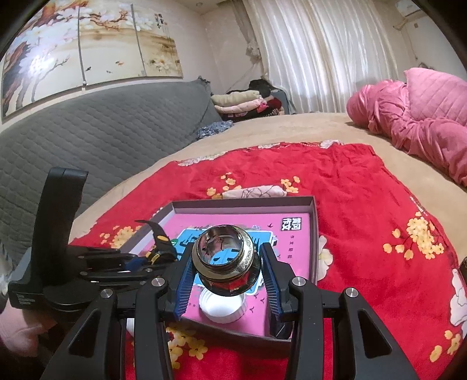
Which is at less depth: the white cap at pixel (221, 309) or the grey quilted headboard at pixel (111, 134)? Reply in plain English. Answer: In the depth comparison of the white cap at pixel (221, 309) and the grey quilted headboard at pixel (111, 134), the closer one is the white cap.
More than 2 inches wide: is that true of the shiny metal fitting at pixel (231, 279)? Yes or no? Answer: no
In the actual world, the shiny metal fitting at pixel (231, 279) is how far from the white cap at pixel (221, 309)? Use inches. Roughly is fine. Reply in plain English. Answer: Measured in 3D, the distance from the shiny metal fitting at pixel (231, 279) to the white cap at pixel (221, 309) is 4 inches.
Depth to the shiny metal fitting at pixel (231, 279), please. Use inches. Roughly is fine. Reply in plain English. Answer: Looking through the camera, the shiny metal fitting at pixel (231, 279) is about 4 inches away.
